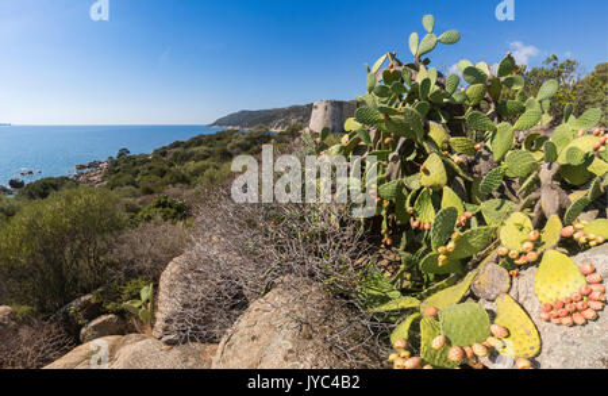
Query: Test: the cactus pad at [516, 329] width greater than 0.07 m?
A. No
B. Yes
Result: B
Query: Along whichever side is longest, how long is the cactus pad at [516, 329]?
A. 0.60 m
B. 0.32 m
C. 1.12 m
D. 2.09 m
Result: B
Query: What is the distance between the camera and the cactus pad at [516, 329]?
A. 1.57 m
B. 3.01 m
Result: A
